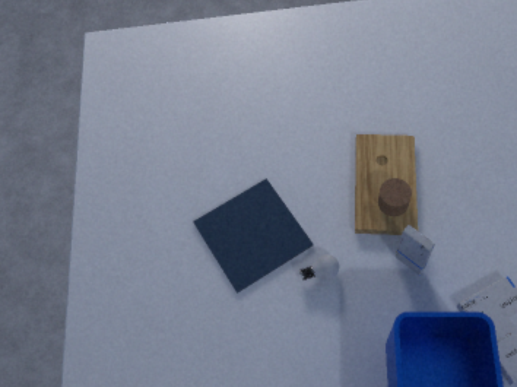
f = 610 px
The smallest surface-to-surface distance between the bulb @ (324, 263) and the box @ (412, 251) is 0.055 m.
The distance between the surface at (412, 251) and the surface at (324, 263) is 0.080 m.
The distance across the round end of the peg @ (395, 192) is 0.030 m.
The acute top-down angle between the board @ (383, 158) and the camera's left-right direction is 85°.
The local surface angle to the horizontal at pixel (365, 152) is 0°.
